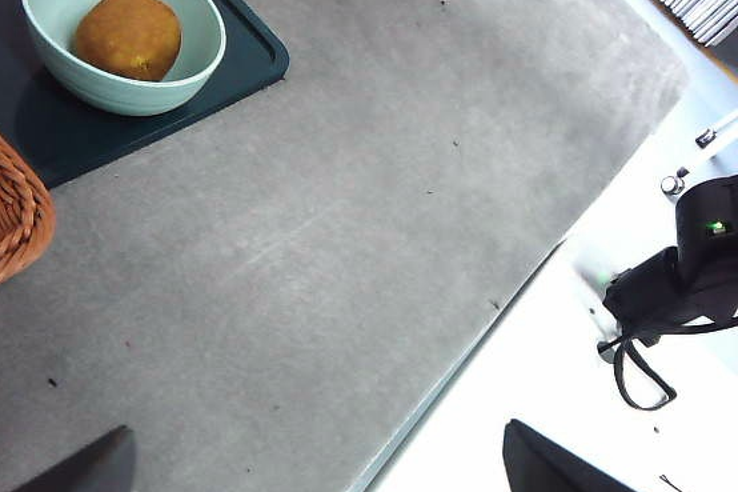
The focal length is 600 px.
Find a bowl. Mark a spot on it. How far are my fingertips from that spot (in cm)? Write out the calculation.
Where the fingertips would meet: at (326, 439), depth ≈ 12.3 cm
Bowl: at (55, 0), depth ≈ 38.4 cm
Ahead = object depth - fingertip depth = 38.4 - 12.3 = 26.1 cm
Right of the fingertips ≈ -16.9 cm
Down from the fingertips ≈ -21.5 cm
Distance = sqrt(ahead^2 + right^2 + down^2) = sqrt(26.1^2 + (-16.9)^2 + (-21.5)^2) = 37.8 cm
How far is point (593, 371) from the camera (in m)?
0.484
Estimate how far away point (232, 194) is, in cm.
41.6
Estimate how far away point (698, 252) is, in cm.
43.3
